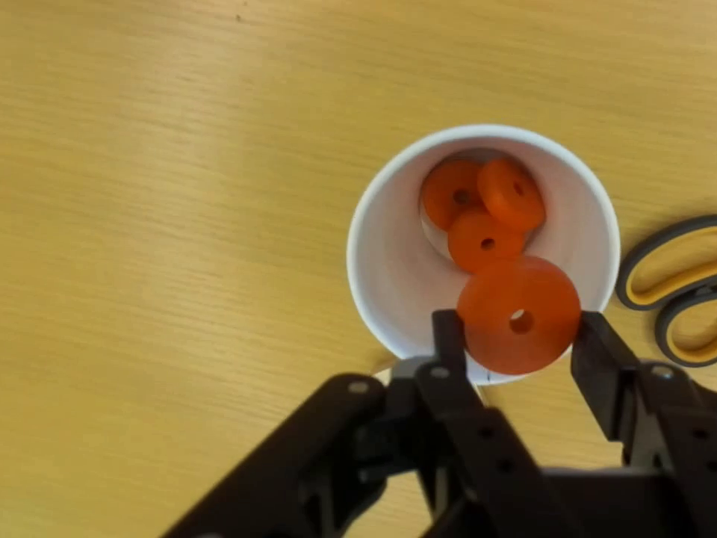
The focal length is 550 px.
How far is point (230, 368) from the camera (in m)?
0.327
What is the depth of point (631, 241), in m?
0.280
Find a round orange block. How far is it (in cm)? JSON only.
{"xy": [518, 301], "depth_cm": 16.2}
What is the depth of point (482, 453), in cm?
9.1
